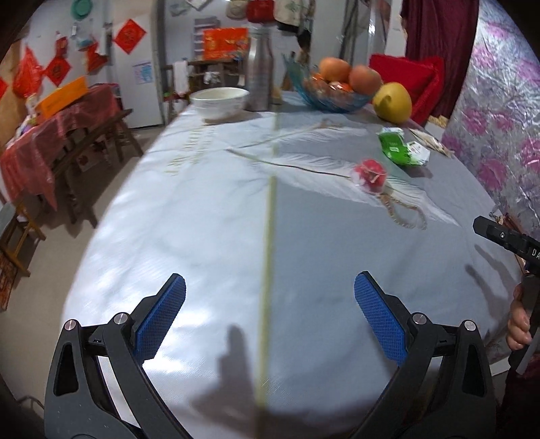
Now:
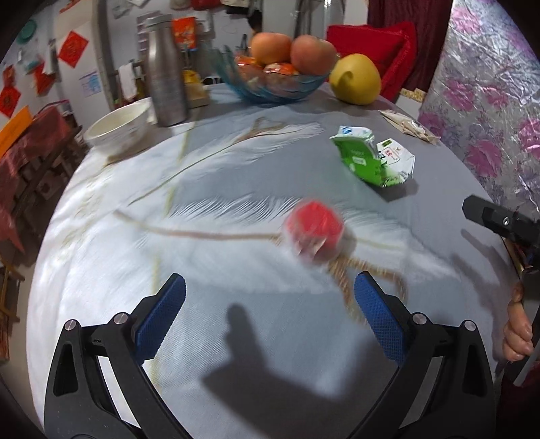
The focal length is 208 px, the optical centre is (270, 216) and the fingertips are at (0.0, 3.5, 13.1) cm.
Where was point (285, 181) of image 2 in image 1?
[348, 154]
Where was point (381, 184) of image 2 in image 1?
[407, 162]
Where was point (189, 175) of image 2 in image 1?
[285, 140]
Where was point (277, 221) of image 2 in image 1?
[347, 171]
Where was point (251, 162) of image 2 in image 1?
[326, 141]
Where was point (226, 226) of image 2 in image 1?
[317, 167]
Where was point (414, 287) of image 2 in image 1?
[431, 221]
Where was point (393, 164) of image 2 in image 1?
[415, 155]
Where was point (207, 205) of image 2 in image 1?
[302, 156]
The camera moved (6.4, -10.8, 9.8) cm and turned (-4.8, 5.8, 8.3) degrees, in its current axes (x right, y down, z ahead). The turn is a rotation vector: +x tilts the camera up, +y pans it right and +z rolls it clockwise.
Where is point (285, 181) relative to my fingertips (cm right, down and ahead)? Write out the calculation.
In image 1: (348, 154)
Lens distortion: too large to triangulate
Depth ≈ 22.1 cm
Right of the camera = (x − centre x) × depth ÷ focal length = (285 − 270) × 22.1 ÷ 208 = 1.6 cm
Down from the camera = (y − centre y) × depth ÷ focal length = (181 − 216) × 22.1 ÷ 208 = -3.7 cm
From the fingertips = (right, down, depth) − fingertips = (1.6, -3.7, 22.1) − (0.0, 3.5, 13.1) = (1.6, -7.2, 9.0) cm
If I closed now, would that point be between the fingertips? no
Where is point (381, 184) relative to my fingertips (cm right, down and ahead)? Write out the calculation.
In image 1: (407, 162)
Lens distortion: too large to triangulate
Depth ≈ 20.0 cm
Right of the camera ≈ 12.0 cm
Down from the camera ≈ -3.5 cm
From the fingertips = (right, down, depth) − fingertips = (12.0, -3.5, 20.0) − (0.0, 3.5, 13.1) = (12.0, -7.0, 6.9) cm
If I closed now, would that point be between the fingertips? no
